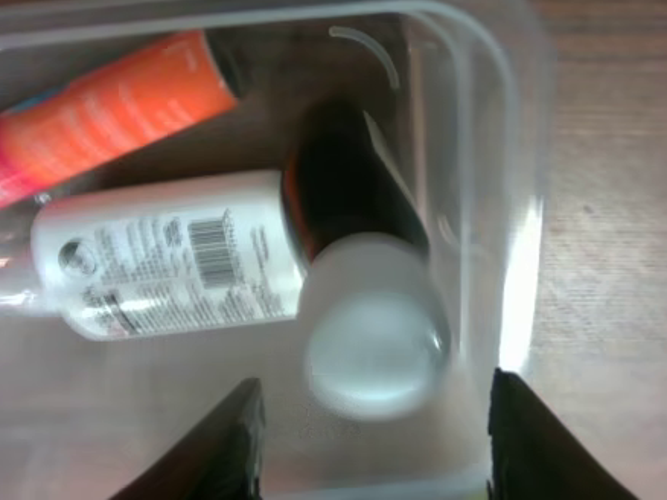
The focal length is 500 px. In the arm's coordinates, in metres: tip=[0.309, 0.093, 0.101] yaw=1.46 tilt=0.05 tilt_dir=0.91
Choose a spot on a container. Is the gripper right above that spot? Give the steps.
Container: pixel (29, 413)
Where the gripper would land: (357, 405)
Gap right in the picture ≈ -0.167 m
Gap up in the picture ≈ -0.128 m
Picture right, in the arm's axes = (cos(yaw), sin(yaw)) = (cos(1.46), sin(1.46)) = (0.111, 0.994)
Picture up, in the arm's axes = (-sin(yaw), cos(yaw)) = (-0.994, 0.111)
Move = gap right × picture right + gap up × picture up = -0.167 × (0.111, 0.994) + (-0.128) × (-0.994, 0.111) = (0.109, -0.180) m
New position = tip + move = (0.309, 0.093) + (0.109, -0.180) = (0.418, -0.087) m
Distance to move = √(0.109² + (-0.180)²) = 0.210 m
Lined up (within 0.02 m)? 0.210 ≥ 0.02, so no
